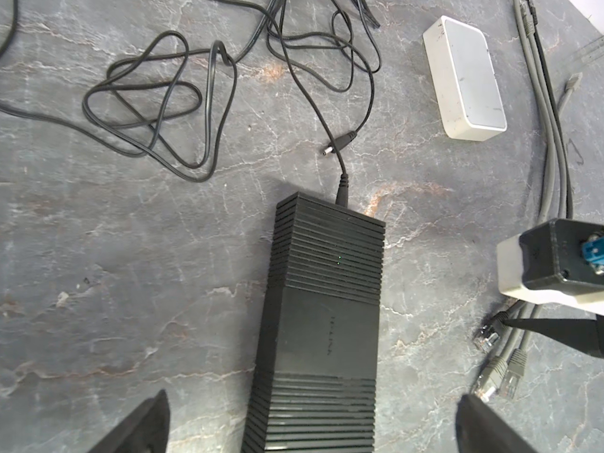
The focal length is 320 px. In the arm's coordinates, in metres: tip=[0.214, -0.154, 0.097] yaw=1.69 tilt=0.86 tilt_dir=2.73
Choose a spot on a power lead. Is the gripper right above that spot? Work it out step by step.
Power lead: pixel (342, 187)
Going straight down, the gripper lands at: (216, 378)
Error right in the image ≈ 0.070 m
Error up in the image ≈ 0.105 m
Image right, in the arm's axes = (cos(yaw), sin(yaw)) = (cos(1.69), sin(1.69)) = (-0.119, 0.993)
Image up, in the arm's axes = (-sin(yaw), cos(yaw)) = (-0.993, -0.119)
Move = error right × image right + error up × image up = 0.070 × (-0.119, 0.993) + 0.105 × (-0.993, -0.119) = (-0.113, 0.057) m
Goal = tip + move = (0.214, -0.154) + (-0.113, 0.057) = (0.101, -0.097) m
Length of the move = √((-0.113)² + 0.057²) = 0.127 m
Lined up (within 0.02 m)? 0.127 ≥ 0.02, so no
